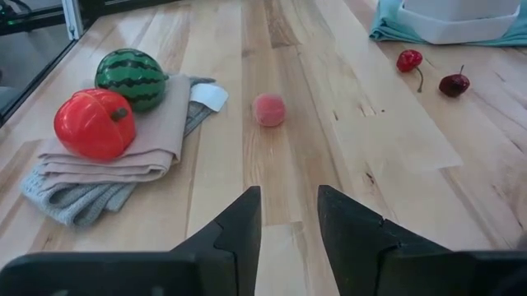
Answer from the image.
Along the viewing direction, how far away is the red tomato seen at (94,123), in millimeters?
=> The range from the camera to the red tomato seen at (94,123) is 203 mm.
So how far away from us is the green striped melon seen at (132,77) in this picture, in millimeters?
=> The green striped melon seen at (132,77) is at a depth of 236 mm.
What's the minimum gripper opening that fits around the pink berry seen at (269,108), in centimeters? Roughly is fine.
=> From the image, the width of the pink berry seen at (269,108) is estimated at 3 cm.
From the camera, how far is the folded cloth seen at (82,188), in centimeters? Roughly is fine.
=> The folded cloth seen at (82,188) has a depth from the camera of 22 cm.
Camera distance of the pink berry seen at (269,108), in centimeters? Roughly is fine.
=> The camera sees the pink berry seen at (269,108) at a depth of 25 cm.
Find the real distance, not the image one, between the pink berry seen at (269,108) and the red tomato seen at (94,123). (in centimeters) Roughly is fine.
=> distance from the pink berry seen at (269,108) to the red tomato seen at (94,123) is roughly 14 cm
